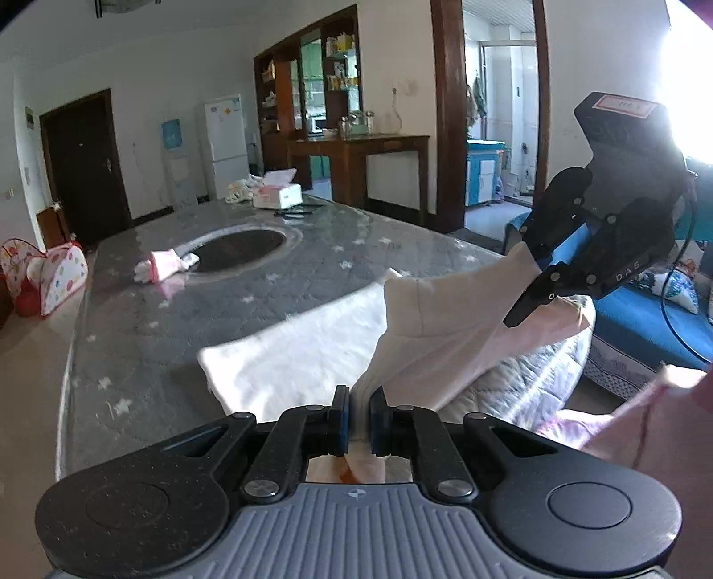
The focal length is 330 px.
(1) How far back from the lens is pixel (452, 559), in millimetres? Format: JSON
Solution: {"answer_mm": 40}
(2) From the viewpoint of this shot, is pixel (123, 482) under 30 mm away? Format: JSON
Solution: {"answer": false}
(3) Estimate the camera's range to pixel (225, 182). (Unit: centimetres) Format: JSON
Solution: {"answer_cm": 377.4}
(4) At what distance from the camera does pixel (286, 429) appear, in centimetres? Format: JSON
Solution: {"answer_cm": 8.7}
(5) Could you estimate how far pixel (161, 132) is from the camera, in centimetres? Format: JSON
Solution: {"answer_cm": 328.8}
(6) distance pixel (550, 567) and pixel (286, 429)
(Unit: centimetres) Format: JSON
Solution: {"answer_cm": 7.4}
